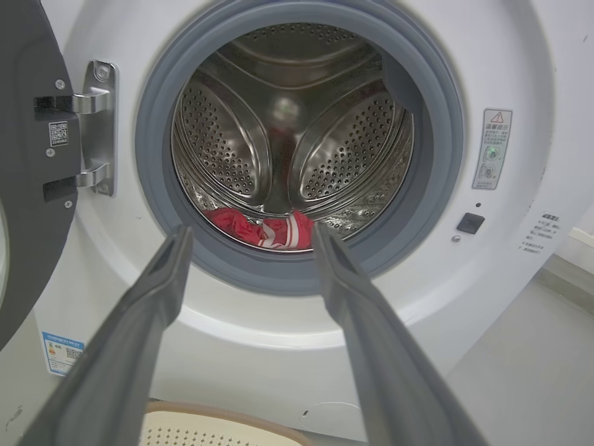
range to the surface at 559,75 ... 27.6 cm
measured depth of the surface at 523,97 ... 30.1 cm
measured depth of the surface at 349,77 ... 64.1 cm
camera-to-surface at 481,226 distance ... 37.2 cm
